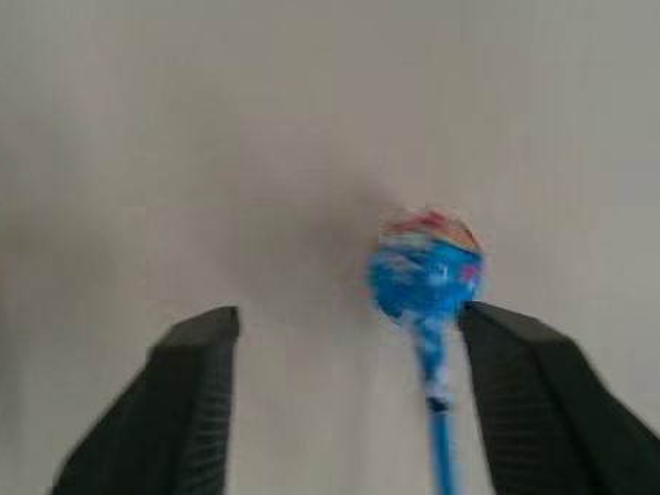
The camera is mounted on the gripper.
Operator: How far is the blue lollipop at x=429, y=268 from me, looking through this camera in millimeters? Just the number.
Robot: 116
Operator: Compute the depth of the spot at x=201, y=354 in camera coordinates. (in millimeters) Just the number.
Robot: 76
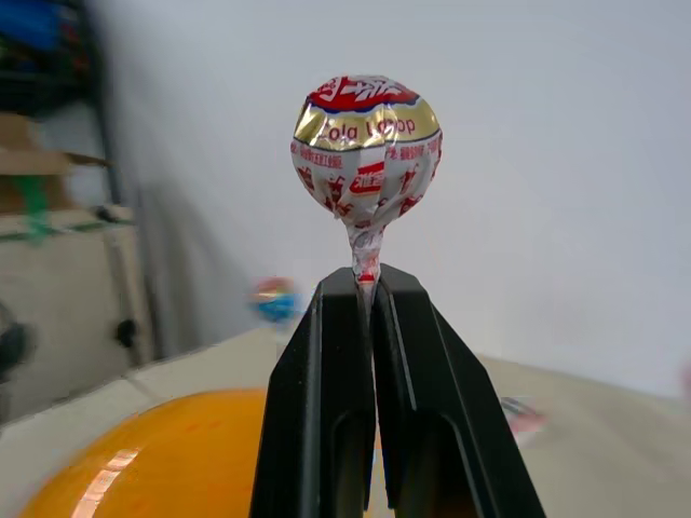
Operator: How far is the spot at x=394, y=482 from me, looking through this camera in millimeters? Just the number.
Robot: 67
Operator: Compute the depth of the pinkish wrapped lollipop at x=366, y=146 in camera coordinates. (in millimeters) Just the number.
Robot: 81
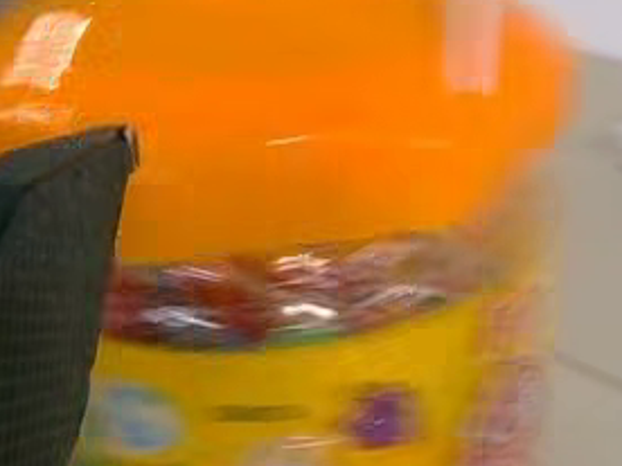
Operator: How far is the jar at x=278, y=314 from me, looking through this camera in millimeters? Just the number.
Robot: 159
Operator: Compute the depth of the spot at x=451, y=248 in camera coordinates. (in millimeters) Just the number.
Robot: 162
